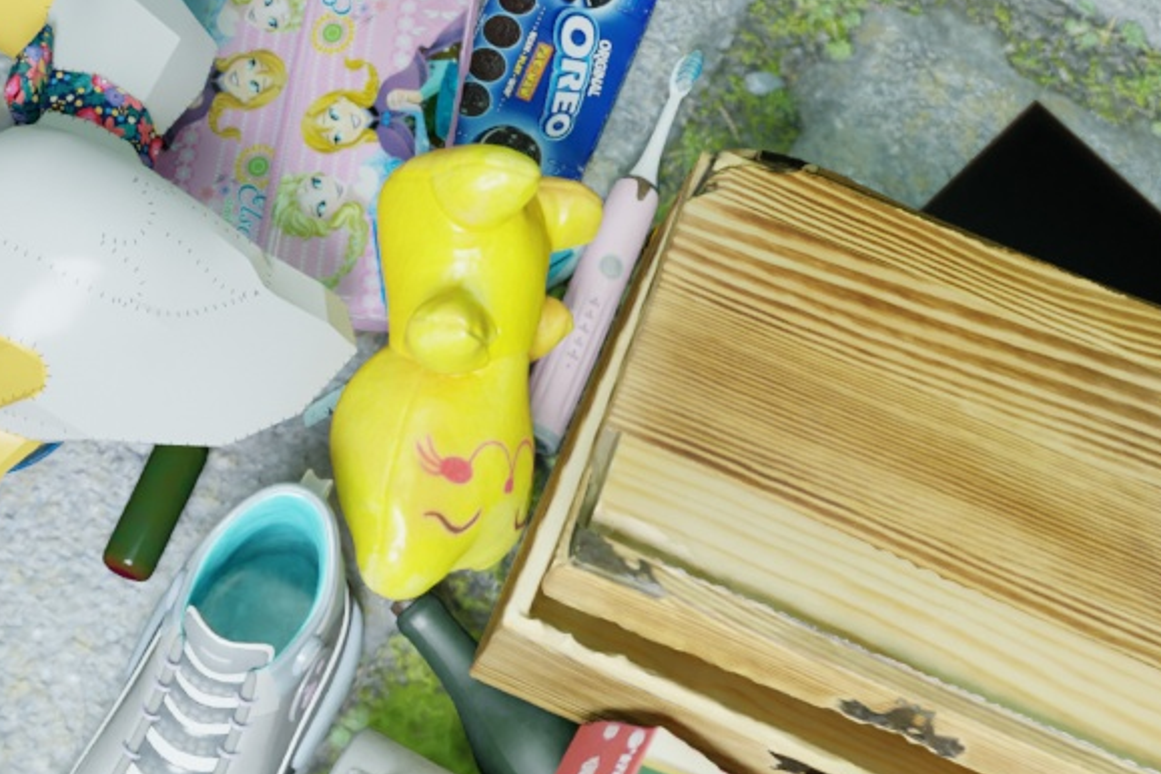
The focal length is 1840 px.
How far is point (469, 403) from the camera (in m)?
0.754
